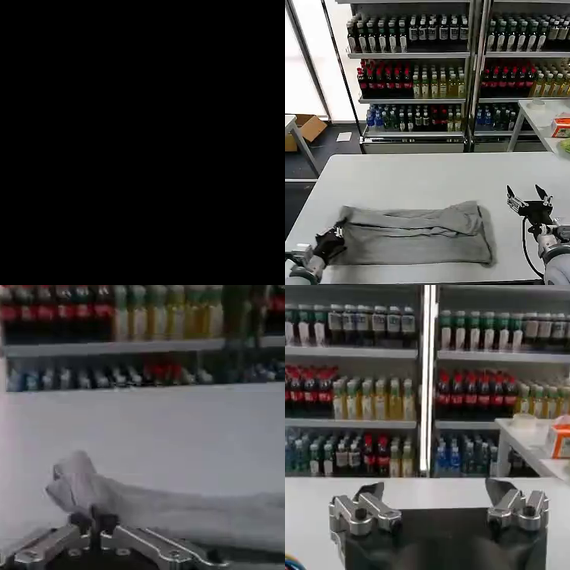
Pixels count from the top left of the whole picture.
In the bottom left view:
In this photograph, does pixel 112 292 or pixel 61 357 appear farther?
pixel 61 357

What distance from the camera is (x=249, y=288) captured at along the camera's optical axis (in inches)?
48.94

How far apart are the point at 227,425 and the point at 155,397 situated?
13.3 cm

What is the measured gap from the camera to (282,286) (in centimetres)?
140.2

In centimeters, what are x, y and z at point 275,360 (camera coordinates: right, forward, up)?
(57.1, 164.2, 29.8)

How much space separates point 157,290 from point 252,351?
41.6 centimetres

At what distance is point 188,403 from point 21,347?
0.894 m

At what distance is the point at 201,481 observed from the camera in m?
0.352

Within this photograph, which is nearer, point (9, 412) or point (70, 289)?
point (9, 412)

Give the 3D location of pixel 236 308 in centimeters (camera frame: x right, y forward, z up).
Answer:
(33.1, 132.3, 43.0)

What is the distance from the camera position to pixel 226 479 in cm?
36.0

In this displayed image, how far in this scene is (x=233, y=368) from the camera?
54.56 inches

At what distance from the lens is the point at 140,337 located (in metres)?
1.336

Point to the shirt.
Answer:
(234, 525)

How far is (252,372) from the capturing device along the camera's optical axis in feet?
4.456

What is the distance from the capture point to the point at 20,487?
318 millimetres

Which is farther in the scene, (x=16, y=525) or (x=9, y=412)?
(x=9, y=412)

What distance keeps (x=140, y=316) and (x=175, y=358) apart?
1.132 feet
